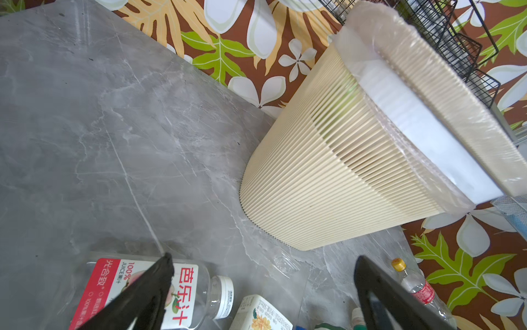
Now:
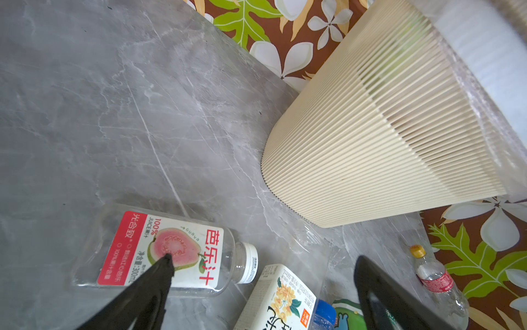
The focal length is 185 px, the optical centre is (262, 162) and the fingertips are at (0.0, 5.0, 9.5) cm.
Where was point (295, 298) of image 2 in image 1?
[271, 328]
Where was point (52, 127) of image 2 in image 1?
[28, 179]
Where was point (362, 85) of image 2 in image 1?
[314, 126]
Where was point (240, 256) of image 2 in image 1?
[216, 291]
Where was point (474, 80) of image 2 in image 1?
[394, 126]
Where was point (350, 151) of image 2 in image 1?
[312, 181]
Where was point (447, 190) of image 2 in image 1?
[399, 211]
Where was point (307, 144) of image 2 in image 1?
[277, 175]
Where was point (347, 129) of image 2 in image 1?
[307, 163]
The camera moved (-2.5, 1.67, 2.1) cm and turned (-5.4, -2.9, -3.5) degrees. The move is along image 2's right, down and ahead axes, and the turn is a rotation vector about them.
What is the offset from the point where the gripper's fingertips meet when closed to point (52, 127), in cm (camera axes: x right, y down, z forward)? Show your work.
Same point in image 1: (28, 179)
Lens distortion: small, but non-square pixels can throw off triangulation
Estimated depth ≈ 19.0 cm
Right of the camera ≈ -21.7 cm
Down from the camera ≈ -3.5 cm
Offset = (right, down, depth) − fingertips = (-21.7, -3.5, 19.0) − (0.0, 5.0, 9.5) = (-21.7, -8.5, 9.5) cm
If I closed now, would that point be between the fingertips? no
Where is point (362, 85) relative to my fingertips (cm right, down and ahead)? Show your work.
Same point in image 1: (314, 126)
Lens distortion: small
Without the rotation = (314, 126) rotated by (5.4, 2.9, 3.5) degrees = (328, 110)
Disparity in x = 328 − 362 = -34 px
Pixels from centre = 328 − 262 = 66 px
Depth = (focal length × move right − pixels from centre × move ahead) ÷ disparity = (185 × (-2.5) − 66 × 2.1) ÷ (-34) = (-462.5 − 138.6) ÷ (-34) = -601.1 ÷ (-34) = 17.7 cm
Right of the camera ≈ 9.6 cm
Down from the camera ≈ -6.9 cm
Offset = (right, down, depth) − fingertips = (9.6, -6.9, 17.7) − (0.0, 5.0, 9.5) = (9.6, -11.9, 8.2) cm
If I closed now, would that point be between the fingertips? no
